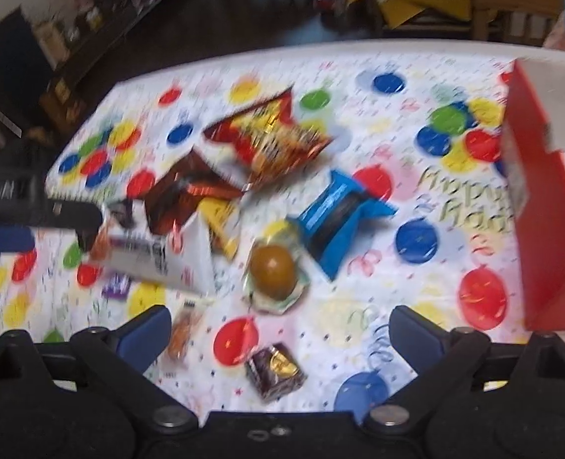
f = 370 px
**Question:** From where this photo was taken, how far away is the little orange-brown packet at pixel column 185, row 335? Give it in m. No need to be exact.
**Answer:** Around 0.29 metres.

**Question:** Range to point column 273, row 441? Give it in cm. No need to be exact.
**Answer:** Around 5 centimetres.

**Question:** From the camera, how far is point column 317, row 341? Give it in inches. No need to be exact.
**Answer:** Around 11 inches.

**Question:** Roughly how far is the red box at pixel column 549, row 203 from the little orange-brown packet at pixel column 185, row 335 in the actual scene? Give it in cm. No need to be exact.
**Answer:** Around 30 centimetres.

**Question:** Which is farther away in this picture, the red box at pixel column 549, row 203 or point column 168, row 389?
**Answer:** Point column 168, row 389.

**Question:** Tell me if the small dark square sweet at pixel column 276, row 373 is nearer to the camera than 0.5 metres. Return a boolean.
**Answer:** True

